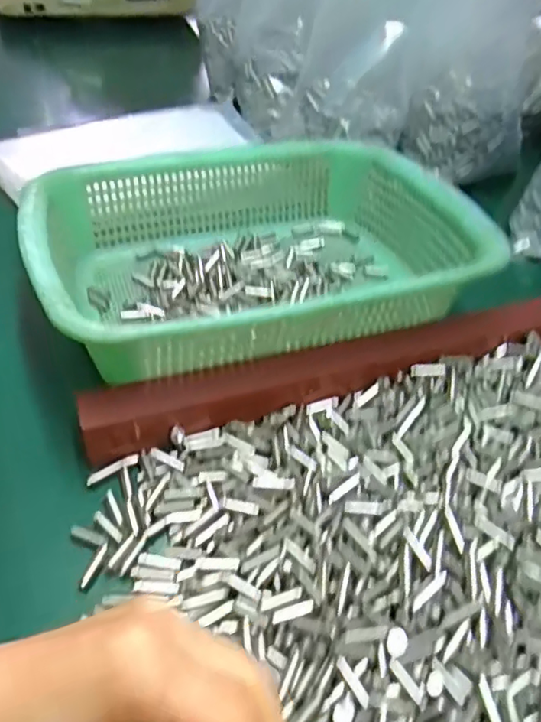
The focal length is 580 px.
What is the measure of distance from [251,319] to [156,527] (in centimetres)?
11.9

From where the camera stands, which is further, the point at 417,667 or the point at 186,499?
the point at 186,499

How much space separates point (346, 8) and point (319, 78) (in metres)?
0.064

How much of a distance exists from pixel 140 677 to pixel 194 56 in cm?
98.9

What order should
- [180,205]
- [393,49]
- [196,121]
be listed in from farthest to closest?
[196,121]
[393,49]
[180,205]

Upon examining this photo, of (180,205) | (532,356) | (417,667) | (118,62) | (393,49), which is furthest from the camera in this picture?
(118,62)

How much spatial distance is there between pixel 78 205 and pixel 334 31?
27.6 centimetres

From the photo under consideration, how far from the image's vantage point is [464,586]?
0.864ft

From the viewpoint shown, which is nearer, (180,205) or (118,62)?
(180,205)

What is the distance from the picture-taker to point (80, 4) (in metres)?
0.907

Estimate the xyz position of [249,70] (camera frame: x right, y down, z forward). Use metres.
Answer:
(-0.023, -0.322, 0.644)

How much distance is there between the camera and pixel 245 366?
0.344m

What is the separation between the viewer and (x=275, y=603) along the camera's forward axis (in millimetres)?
269

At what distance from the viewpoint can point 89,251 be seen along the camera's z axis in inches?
18.21

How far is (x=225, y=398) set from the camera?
0.333 meters

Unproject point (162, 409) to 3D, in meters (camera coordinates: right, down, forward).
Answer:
(-0.059, 0.027, 0.318)

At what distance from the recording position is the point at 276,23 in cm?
63.3

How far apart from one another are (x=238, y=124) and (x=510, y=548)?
0.535 metres

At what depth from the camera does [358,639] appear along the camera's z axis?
0.845 feet

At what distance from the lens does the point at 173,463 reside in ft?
1.072

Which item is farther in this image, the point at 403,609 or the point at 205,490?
the point at 205,490

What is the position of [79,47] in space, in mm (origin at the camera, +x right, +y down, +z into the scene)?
(-310, -509, 938)

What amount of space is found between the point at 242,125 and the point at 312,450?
44.7 cm
